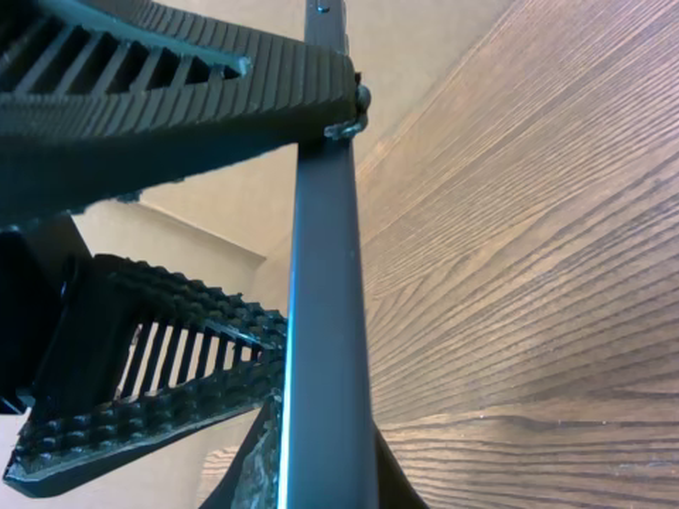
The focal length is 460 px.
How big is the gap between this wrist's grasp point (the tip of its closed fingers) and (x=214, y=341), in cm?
5.3

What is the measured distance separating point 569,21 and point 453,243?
18.8 cm

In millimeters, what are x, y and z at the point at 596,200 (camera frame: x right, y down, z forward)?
(149, -32, 268)

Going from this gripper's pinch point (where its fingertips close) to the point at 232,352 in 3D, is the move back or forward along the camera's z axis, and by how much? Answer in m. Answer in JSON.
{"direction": "forward", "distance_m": 0.037}

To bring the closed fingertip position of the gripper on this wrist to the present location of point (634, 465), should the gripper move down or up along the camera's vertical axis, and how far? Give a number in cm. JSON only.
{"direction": "down", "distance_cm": 5.7}

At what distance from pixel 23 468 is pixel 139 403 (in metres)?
0.03

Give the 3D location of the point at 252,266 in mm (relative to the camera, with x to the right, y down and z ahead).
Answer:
(-191, 26, 1005)

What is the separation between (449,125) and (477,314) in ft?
0.72

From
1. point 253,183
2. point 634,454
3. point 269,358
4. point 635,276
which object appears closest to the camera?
point 269,358

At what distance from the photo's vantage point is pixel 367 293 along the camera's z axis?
487 mm

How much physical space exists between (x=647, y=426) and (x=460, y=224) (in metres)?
0.21

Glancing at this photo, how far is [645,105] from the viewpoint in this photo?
0.26 meters

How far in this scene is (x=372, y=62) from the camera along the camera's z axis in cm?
52.1

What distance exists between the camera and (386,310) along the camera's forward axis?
0.44 metres

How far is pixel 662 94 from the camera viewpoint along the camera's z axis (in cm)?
25.4

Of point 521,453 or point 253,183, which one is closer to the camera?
point 521,453

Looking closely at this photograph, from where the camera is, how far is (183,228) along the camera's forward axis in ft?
3.14

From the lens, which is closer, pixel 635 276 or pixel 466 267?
pixel 635 276

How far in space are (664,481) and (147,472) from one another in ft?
2.63

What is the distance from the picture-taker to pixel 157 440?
0.365 ft

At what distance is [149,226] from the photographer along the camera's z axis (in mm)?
940

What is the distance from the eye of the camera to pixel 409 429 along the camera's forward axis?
34.2cm

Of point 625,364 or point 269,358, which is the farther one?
point 625,364

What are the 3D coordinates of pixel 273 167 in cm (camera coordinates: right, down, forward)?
(-10.2, -13.5, 71.0)

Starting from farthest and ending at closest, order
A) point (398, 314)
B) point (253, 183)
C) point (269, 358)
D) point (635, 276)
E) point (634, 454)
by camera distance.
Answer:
1. point (253, 183)
2. point (398, 314)
3. point (635, 276)
4. point (634, 454)
5. point (269, 358)

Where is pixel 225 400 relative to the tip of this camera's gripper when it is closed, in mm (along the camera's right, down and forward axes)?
(-27, 3, 22)

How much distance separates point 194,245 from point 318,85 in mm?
963
